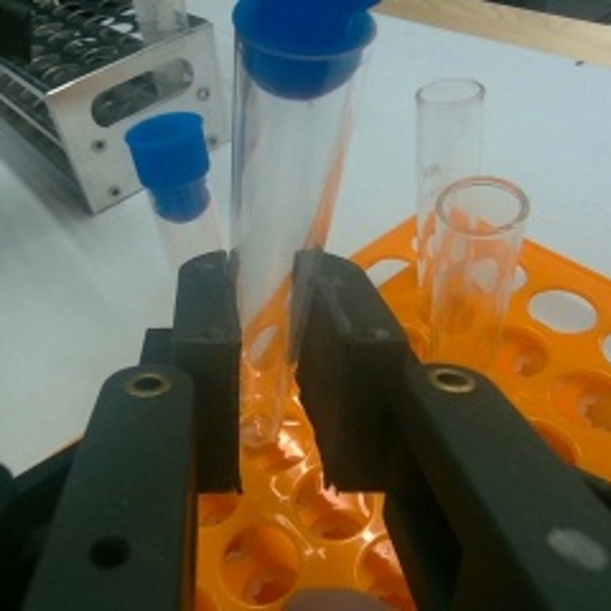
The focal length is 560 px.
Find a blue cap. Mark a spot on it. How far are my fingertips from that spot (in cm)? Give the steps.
Where the fingertips would meet: pixel (269, 337), depth ≈ 11.2 cm
Blue cap: pixel (164, 138), depth ≈ 11.0 cm
Ahead = object depth - fingertip depth = 11.0 - 11.2 = -0.2 cm
Right of the fingertips ≈ -2.1 cm
Down from the fingertips ≈ -4.0 cm
Total distance = √(ahead² + right² + down²) = √((-0.2)² + (-2.1)² + (-4.0)²) = 4.5 cm
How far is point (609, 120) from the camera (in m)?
0.296
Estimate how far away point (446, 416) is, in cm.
6.7
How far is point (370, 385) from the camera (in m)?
0.079
